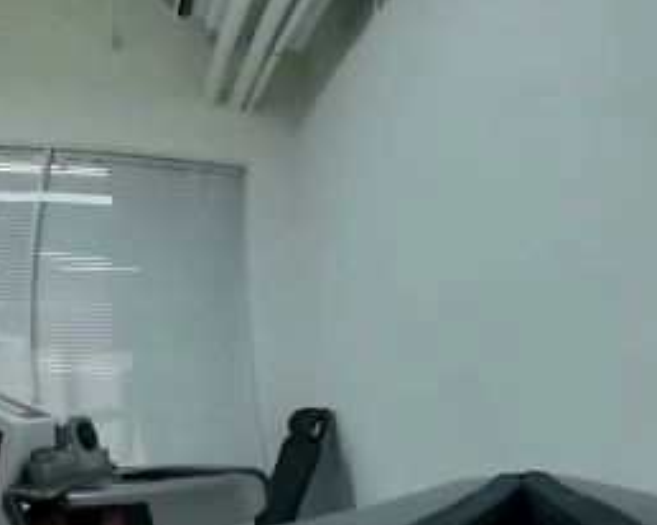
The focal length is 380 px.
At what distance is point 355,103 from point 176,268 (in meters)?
1.19

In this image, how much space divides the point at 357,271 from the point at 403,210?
362 millimetres

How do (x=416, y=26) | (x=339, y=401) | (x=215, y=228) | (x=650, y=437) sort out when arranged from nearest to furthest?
(x=650, y=437) → (x=416, y=26) → (x=339, y=401) → (x=215, y=228)

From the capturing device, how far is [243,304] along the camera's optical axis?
84.37 inches

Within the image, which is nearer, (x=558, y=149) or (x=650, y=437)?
(x=650, y=437)

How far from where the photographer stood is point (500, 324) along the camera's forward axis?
0.73 metres

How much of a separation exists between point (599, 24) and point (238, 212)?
1974 millimetres

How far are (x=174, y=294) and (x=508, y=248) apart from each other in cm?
175.8

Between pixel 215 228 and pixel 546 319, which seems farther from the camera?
pixel 215 228

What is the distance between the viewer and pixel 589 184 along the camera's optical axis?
0.54 meters

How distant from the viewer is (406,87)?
3.916 ft

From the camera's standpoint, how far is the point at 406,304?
3.602 feet

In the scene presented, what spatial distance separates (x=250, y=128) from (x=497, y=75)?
181.0 centimetres

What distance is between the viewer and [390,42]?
134.6cm

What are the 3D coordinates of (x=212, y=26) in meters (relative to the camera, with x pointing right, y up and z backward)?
(-0.646, 1.117, -1.899)

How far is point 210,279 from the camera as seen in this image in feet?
7.00

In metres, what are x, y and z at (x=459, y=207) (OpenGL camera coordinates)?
(0.301, 0.135, -0.886)

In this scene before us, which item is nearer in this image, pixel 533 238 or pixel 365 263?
pixel 533 238

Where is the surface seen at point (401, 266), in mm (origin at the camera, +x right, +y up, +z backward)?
(205, -11, -1132)

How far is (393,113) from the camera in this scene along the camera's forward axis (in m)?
1.25

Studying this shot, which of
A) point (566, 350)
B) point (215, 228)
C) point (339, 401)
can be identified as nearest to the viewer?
point (566, 350)

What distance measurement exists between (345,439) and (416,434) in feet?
1.96

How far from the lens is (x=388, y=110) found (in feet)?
4.24
